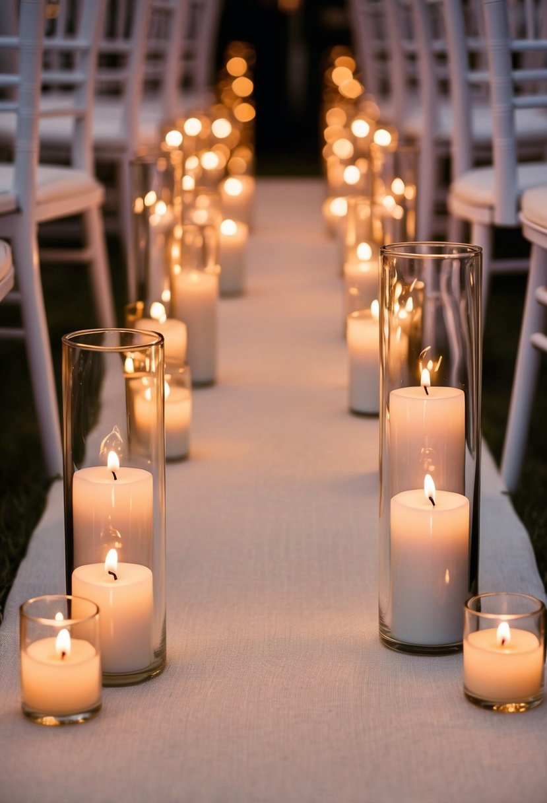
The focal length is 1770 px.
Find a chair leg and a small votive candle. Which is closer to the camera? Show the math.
Chair leg: at (37, 345), depth ≈ 240.0 cm
Small votive candle: at (59, 660), depth ≈ 154.6 cm
Comparison: 154.6 < 240.0
Closer: small votive candle
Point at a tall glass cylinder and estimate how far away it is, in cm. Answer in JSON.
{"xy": [427, 442], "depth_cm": 171.7}
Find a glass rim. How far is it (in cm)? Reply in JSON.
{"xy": [432, 249], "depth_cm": 174.8}
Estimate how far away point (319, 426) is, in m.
2.454
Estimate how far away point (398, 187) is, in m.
2.753
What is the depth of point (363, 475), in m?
2.239
